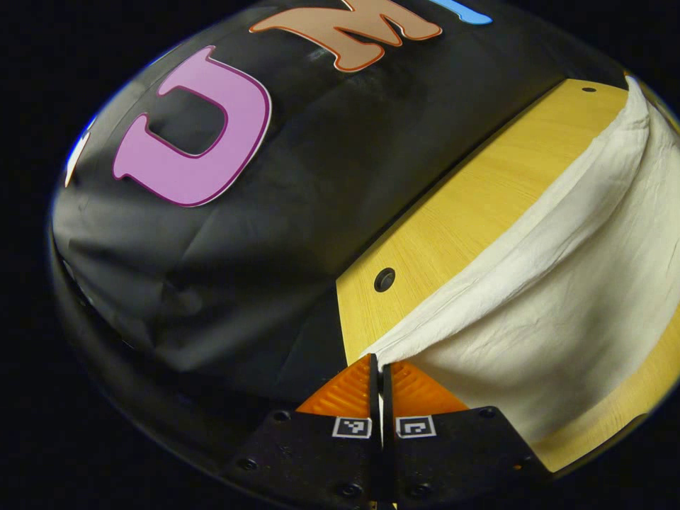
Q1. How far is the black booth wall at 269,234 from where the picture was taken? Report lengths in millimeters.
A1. approx. 405 mm

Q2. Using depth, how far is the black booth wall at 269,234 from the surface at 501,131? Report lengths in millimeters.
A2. approx. 574 mm

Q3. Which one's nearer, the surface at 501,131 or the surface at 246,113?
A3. the surface at 246,113

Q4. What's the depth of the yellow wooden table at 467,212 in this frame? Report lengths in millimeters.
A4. approx. 335 mm

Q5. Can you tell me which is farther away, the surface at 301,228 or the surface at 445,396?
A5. the surface at 301,228

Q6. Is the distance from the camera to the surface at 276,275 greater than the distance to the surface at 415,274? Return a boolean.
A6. true

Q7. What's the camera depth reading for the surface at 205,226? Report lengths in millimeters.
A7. approx. 356 mm

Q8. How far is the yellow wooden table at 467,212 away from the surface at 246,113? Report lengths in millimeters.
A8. approx. 410 mm

